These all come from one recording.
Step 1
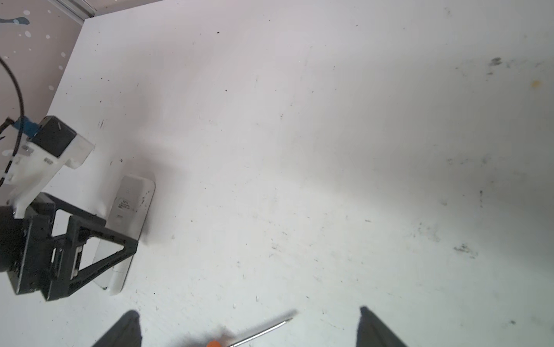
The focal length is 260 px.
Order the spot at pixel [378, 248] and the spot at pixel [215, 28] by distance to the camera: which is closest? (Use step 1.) The spot at pixel [378, 248].
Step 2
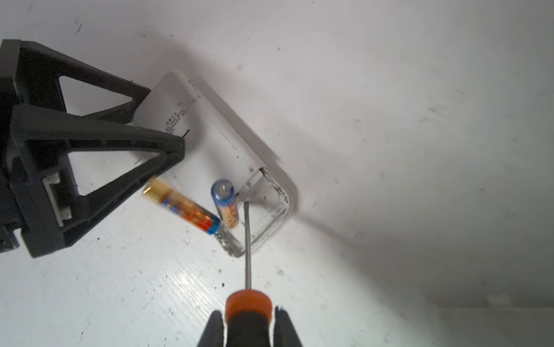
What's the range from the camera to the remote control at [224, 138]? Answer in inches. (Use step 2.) 6.4 inches.
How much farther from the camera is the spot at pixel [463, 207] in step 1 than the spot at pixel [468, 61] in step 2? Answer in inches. 1.4 inches.
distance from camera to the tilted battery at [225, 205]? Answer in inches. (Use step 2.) 5.6 inches.
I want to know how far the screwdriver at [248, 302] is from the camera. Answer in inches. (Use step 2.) 3.6 inches.
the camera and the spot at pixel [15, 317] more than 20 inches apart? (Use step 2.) No.
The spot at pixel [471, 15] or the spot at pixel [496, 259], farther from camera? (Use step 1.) The spot at pixel [471, 15].
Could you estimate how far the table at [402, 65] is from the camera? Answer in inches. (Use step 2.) 6.2 inches.
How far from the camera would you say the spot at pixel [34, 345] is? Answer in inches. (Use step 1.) 13.2 inches.
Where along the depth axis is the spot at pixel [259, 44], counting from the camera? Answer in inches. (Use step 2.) 7.2 inches.
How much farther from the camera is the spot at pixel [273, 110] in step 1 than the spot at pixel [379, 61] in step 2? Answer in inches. 4.2 inches.
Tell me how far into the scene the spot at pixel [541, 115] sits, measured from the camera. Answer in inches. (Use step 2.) 5.5 inches.
